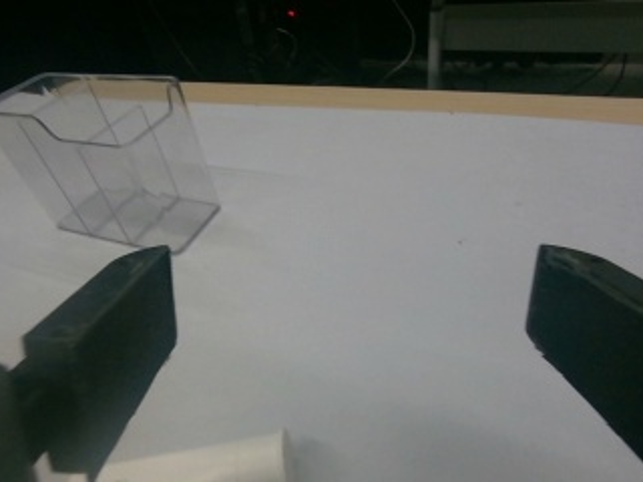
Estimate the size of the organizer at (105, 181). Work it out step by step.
Real size ≈ 12.6 cm
Edges: (70, 76), (127, 243)
Apparent size = √((127 - 70)² + (243 - 76)²) = 176 px
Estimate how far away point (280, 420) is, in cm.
20.2
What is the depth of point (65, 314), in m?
0.065
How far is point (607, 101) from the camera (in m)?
0.414
